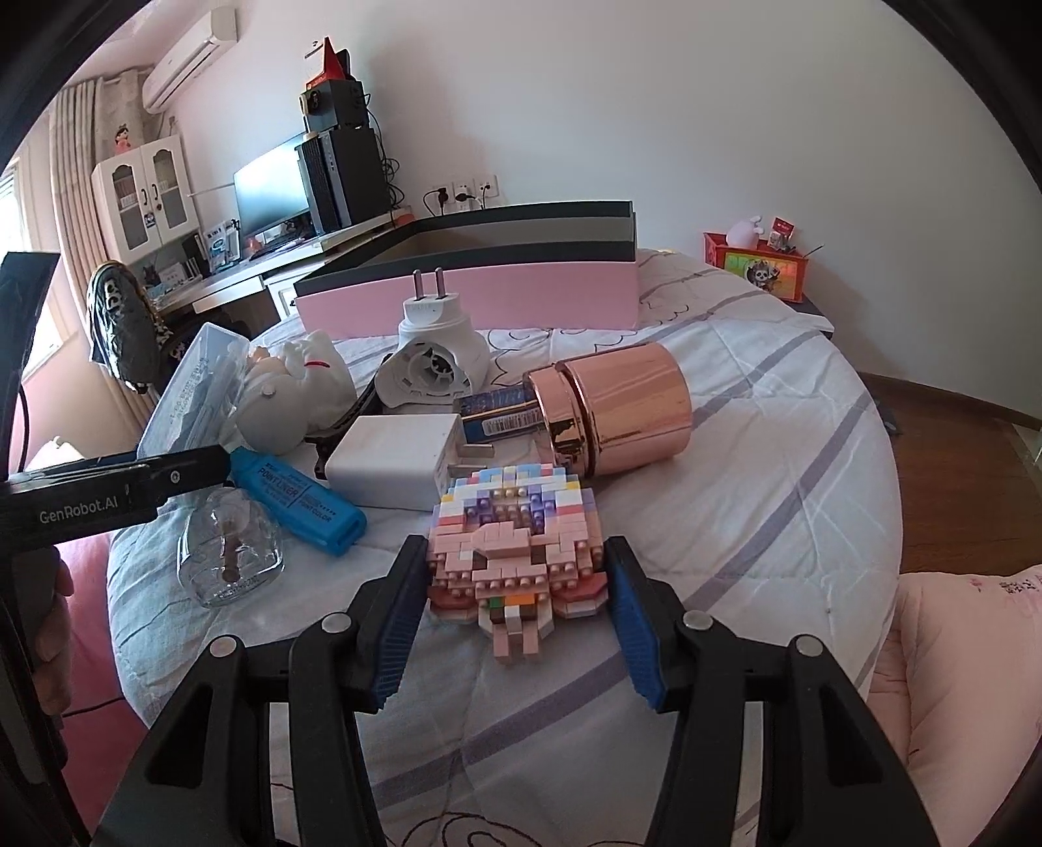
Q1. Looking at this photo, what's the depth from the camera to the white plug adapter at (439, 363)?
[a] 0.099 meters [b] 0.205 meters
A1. b

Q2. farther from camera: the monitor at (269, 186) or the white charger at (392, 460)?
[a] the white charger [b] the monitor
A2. b

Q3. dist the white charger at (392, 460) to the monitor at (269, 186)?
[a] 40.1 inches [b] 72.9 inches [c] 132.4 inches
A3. b

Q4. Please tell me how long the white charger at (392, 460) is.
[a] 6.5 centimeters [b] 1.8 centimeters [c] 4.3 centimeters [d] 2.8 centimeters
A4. a

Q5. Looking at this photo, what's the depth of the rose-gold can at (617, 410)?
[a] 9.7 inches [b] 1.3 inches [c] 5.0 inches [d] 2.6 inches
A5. c

